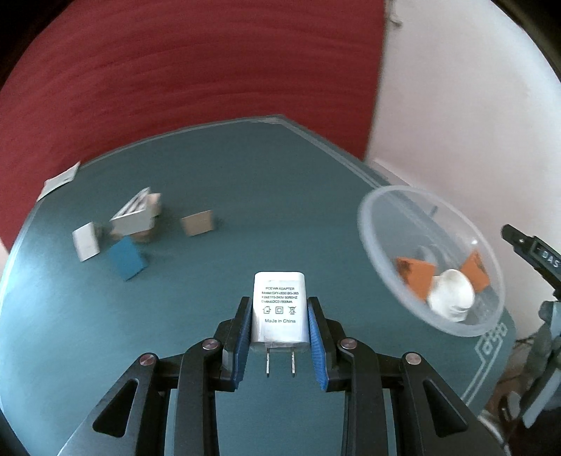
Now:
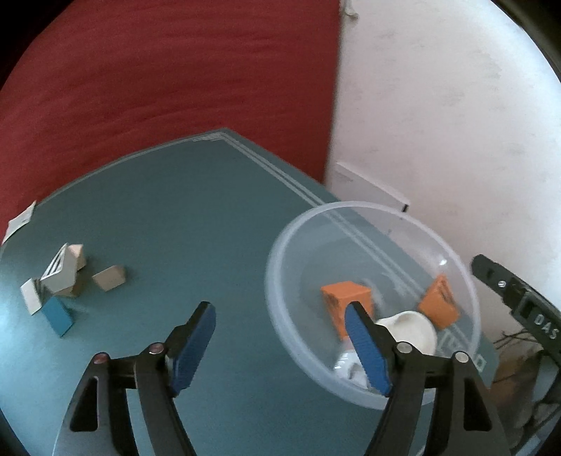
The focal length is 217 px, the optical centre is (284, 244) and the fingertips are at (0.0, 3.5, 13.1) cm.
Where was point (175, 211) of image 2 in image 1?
[251, 177]
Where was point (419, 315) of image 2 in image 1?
[461, 275]
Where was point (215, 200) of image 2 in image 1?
[287, 173]
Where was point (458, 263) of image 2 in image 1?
[486, 244]
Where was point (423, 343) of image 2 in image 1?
[465, 298]
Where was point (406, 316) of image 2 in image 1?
[455, 271]
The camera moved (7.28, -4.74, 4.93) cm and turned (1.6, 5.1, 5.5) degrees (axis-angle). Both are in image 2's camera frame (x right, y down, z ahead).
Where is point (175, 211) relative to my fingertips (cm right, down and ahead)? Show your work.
Match in image 1: (251, 177)
Lens distortion: too large to triangulate
Depth by eye ≈ 30.2 cm
Right of the camera ≈ -16.7 cm
Down from the camera ≈ -5.1 cm
From the fingertips = (right, down, depth) − fingertips = (-16.7, -5.1, 30.2) − (0.0, 3.5, 13.1) = (-16.7, -8.6, 17.1) cm
Between the fingers? no
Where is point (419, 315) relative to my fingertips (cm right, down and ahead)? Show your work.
Match in image 1: (461, 275)
Lens distortion: too large to triangulate
Depth by eye ≈ 14.8 cm
Right of the camera ≈ 11.2 cm
Down from the camera ≈ 5.9 cm
From the fingertips = (right, down, depth) − fingertips = (11.2, 5.9, 14.8) − (0.0, 3.5, 13.1) = (11.2, 2.4, 1.7) cm
Between the fingers? no
